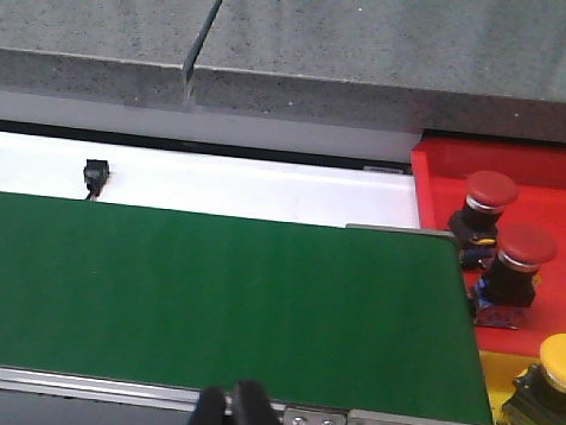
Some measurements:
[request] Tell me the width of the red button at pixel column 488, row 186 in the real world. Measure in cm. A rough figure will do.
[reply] Approx. 4 centimeters.
